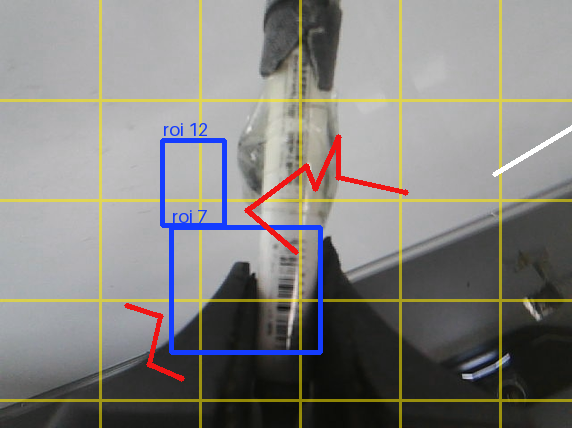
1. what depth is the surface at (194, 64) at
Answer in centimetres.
25.1 centimeters
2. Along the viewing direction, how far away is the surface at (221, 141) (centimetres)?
28.8 centimeters
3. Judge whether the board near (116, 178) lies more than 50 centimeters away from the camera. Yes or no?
no
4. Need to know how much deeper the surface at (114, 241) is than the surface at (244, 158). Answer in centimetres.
20.6 centimeters
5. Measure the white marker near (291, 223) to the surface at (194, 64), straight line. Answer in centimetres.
17.9 centimeters
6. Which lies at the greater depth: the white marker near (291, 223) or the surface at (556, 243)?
the surface at (556, 243)
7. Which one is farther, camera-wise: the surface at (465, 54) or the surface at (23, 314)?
the surface at (23, 314)
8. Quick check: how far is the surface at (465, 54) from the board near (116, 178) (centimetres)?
24.2 centimeters
